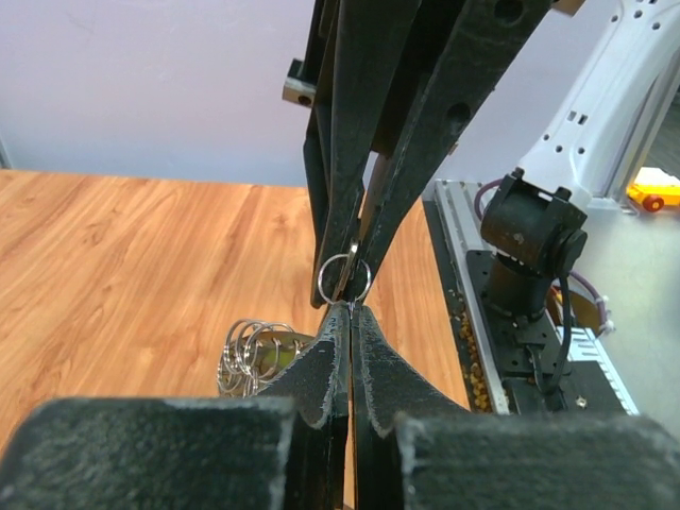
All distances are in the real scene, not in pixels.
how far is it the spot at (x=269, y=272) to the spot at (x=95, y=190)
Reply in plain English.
The estimated distance from the spot at (x=95, y=190) to the spot at (x=269, y=272) is 322 mm.
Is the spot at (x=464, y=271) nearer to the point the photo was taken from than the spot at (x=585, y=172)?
Nope
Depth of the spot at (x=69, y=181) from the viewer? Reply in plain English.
The spot at (x=69, y=181) lies at roughly 693 mm from the camera.
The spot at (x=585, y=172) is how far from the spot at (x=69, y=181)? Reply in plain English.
The distance separating the spot at (x=69, y=181) and the spot at (x=585, y=172) is roughly 686 mm.
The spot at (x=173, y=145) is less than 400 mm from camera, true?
Nope
